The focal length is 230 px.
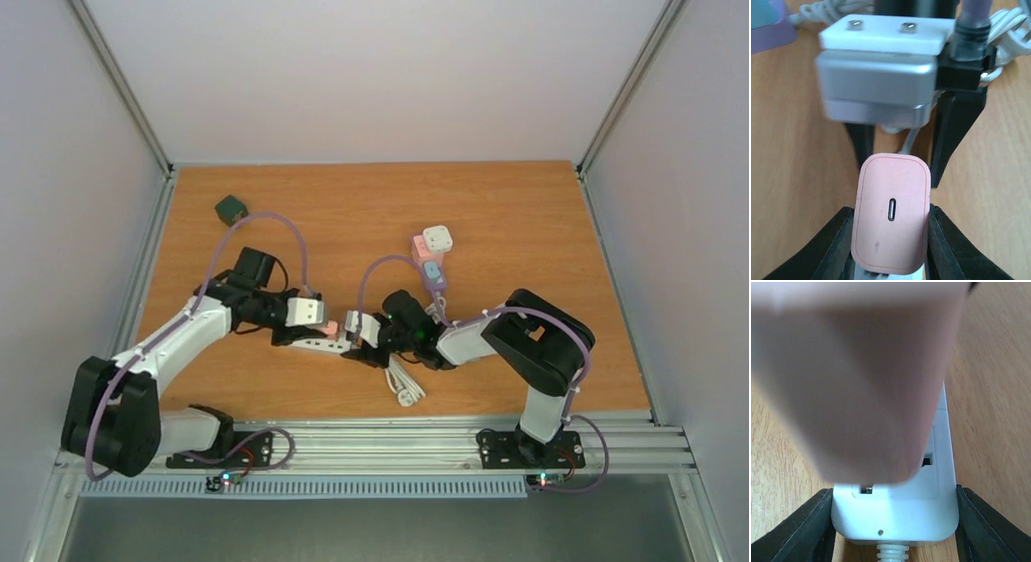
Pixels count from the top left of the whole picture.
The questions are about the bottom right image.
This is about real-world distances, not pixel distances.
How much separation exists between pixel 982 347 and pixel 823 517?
0.542 ft

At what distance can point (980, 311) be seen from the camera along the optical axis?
0.204m

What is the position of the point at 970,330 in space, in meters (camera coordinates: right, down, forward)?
(0.066, -0.077, 0.189)

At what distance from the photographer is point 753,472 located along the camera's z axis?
120 millimetres

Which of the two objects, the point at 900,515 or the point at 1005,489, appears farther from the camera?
the point at 1005,489

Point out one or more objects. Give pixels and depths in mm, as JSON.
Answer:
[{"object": "white socket strip", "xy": [894, 512], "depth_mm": 84}]

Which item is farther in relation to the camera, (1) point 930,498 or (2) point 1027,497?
(2) point 1027,497

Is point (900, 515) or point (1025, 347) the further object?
point (1025, 347)

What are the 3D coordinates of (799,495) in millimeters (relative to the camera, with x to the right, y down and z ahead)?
(-46, 37, 116)

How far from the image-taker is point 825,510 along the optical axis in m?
0.084

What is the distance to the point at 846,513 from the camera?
3.34 inches

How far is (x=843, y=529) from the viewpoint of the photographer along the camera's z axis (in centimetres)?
8.3

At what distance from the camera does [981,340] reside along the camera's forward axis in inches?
7.23

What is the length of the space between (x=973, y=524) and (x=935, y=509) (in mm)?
14

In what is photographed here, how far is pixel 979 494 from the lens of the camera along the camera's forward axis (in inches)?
4.77

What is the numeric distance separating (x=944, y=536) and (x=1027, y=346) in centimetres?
17.1

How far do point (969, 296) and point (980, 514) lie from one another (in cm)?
21.2

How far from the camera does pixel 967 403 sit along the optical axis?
0.151 m
